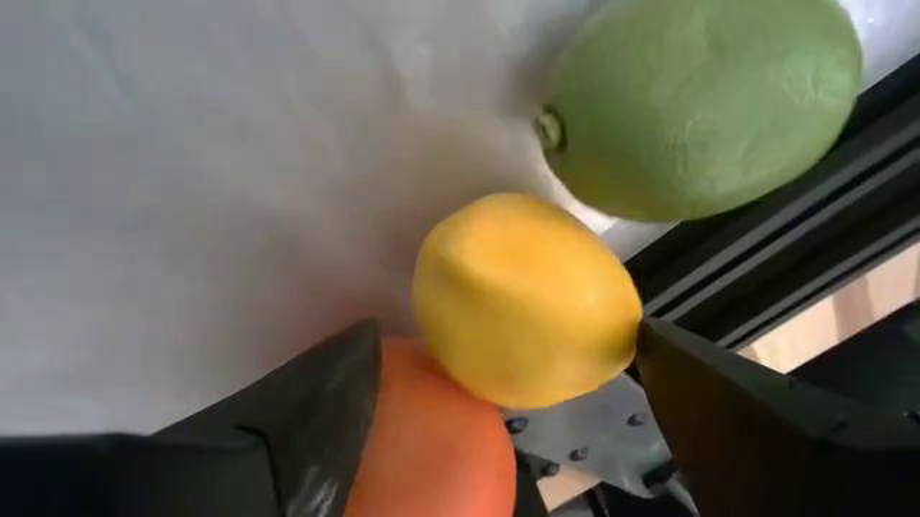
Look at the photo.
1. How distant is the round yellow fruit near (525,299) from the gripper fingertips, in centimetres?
1.9 centimetres
